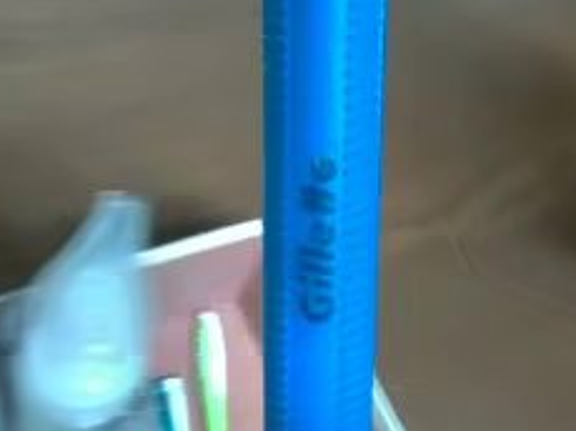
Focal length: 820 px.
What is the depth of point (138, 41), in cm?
51.0
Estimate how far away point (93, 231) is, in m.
0.258
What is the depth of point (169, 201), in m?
0.462
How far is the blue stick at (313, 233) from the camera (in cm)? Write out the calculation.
Physical size: about 1.0 cm
Edges: (266, 233), (379, 233)
Size in the image = 379 - 266 = 113 px
Depth = focal length * physical size / size in the image = 820 * 1.0 / 113 = 7.3 cm
